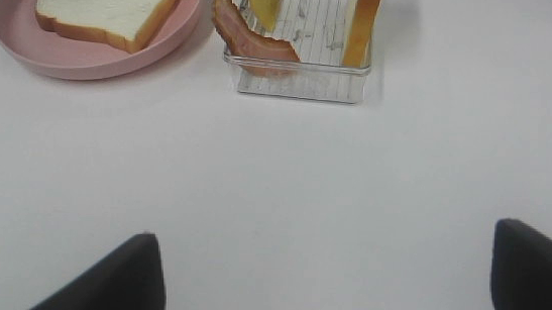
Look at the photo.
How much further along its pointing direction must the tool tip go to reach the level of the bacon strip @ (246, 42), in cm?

About 36.9 centimetres.

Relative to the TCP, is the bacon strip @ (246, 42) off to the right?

No.

